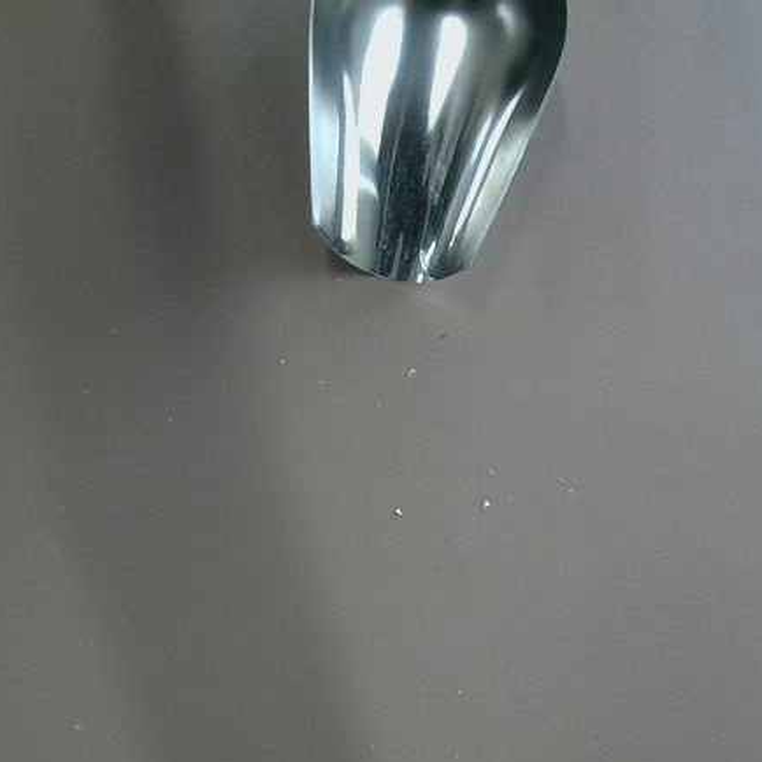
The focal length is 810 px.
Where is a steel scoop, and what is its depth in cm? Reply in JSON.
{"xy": [450, 60], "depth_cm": 31.8}
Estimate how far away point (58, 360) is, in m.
0.346
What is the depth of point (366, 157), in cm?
32.2
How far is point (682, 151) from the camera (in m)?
0.353
